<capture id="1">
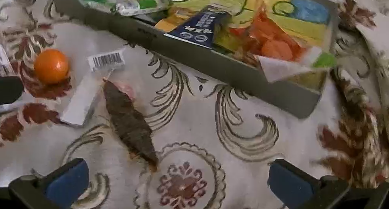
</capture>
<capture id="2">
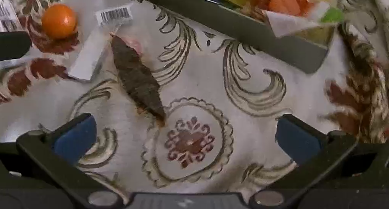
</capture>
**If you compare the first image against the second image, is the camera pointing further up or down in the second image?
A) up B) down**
B

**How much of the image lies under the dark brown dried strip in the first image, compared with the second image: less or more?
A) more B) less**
B

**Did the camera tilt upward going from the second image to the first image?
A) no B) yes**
B

